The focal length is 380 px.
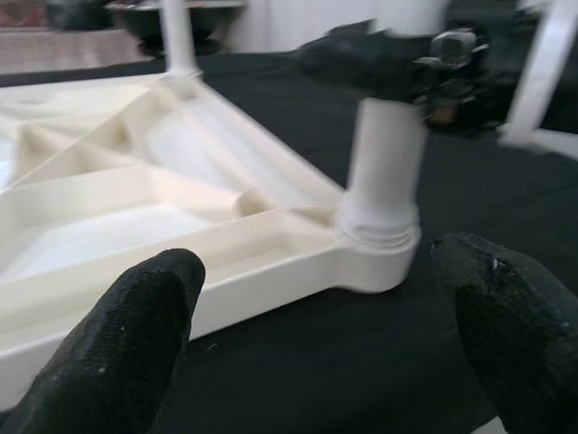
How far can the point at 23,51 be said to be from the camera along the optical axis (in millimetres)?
1023

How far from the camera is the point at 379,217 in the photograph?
20.6cm

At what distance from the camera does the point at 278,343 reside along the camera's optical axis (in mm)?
200

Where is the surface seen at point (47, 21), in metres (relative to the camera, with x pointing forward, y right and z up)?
(1.013, -0.650, 0.526)

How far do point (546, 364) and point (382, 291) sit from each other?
0.553ft

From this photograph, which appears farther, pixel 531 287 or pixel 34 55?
pixel 34 55

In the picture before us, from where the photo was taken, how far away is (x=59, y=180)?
0.855ft

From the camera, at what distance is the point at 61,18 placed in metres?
1.022

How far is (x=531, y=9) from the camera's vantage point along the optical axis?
130mm

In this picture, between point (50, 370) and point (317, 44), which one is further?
point (317, 44)

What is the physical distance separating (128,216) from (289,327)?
0.492ft

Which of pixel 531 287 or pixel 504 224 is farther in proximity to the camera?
pixel 504 224

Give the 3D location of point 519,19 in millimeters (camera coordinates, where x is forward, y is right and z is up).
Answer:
(132, 82, 70)

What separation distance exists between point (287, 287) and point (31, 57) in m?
1.193

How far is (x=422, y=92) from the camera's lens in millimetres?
149

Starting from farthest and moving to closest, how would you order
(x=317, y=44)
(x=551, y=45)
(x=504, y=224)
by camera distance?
(x=504, y=224) → (x=317, y=44) → (x=551, y=45)

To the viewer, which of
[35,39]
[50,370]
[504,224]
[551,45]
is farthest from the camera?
[35,39]

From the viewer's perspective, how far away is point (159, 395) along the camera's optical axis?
0.071 m

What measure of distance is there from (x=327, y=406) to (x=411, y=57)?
0.515 feet

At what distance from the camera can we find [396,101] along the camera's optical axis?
0.526 feet

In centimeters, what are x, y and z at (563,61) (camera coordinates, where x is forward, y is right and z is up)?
(12.6, 9.3, 5.3)

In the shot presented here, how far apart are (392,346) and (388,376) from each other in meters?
0.017

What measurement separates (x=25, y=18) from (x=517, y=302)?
129.7 centimetres
